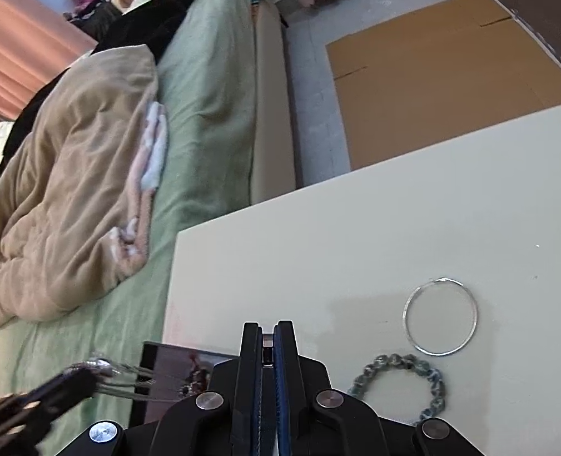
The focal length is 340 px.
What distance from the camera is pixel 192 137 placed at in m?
0.524

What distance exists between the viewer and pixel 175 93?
0.627 metres

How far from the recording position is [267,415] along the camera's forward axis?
0.735 ft

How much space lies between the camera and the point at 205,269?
0.342m

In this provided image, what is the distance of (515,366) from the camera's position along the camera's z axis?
0.523ft

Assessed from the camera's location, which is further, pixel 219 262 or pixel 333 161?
pixel 333 161

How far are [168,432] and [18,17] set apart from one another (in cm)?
211.9

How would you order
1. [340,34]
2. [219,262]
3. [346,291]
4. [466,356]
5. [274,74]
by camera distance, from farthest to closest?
[340,34]
[274,74]
[219,262]
[346,291]
[466,356]

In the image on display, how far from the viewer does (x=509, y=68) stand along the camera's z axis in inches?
28.21

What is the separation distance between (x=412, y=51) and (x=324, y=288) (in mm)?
997

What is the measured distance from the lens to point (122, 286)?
16.56 inches

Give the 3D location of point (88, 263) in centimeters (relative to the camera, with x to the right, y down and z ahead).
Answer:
(-26.2, 4.7, 41.5)

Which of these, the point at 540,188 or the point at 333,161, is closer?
the point at 540,188

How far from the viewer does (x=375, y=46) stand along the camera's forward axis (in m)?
1.049

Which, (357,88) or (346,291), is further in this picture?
(357,88)

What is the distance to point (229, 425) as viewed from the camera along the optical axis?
7.3 centimetres

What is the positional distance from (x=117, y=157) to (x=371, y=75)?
2.696ft

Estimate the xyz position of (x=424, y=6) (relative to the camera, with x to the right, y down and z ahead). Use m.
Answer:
(0.545, -0.829, 1.005)

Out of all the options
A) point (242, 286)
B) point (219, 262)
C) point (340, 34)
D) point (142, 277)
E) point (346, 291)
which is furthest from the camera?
point (340, 34)

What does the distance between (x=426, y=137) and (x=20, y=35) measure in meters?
2.067

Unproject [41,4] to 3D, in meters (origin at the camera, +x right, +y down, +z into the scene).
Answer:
(-1.245, -1.224, 1.199)

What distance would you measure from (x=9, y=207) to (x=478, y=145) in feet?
3.328

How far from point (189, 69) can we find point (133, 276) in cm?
46.5
